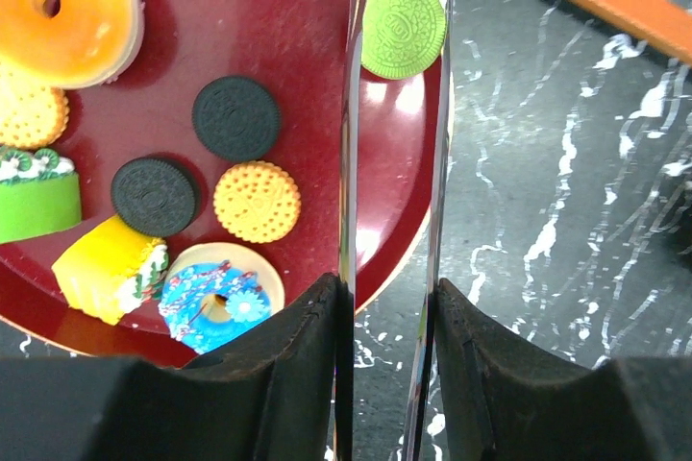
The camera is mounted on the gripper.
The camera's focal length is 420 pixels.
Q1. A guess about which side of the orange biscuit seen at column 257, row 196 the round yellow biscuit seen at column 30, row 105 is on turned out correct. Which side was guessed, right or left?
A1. Left.

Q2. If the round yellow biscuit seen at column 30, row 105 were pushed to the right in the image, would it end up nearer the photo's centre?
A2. Yes.

